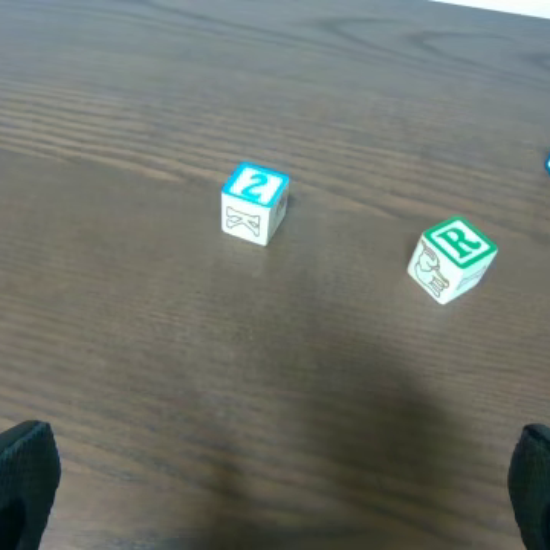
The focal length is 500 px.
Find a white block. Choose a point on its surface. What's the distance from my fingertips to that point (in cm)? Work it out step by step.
Where the fingertips would meet: pixel (276, 451), depth ~ 9.5 cm
White block: pixel (254, 190), depth ~ 26.4 cm
Ahead = object depth - fingertip depth = 26.4 - 9.5 = 16.9 cm
Right of the fingertips ~ -1.3 cm
Down from the fingertips ~ -7.9 cm
Straight-line distance = sqrt(ahead**2 + right**2 + down**2) = sqrt(16.9**2 + (-1.3)**2 + (-7.9)**2) = 18.7 cm
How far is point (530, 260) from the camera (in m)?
0.29
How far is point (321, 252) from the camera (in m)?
0.28
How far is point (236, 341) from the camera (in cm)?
24.3
